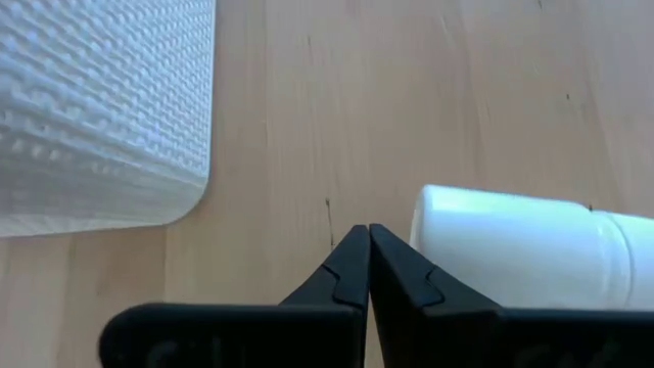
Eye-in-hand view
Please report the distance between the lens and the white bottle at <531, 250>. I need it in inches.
around 3.6 in

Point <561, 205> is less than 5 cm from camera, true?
no

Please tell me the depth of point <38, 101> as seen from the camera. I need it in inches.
around 2.8 in

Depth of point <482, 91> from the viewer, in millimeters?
around 141 mm

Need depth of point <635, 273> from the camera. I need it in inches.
around 3.4 in

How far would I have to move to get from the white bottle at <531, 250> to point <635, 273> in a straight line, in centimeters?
around 2.7 cm

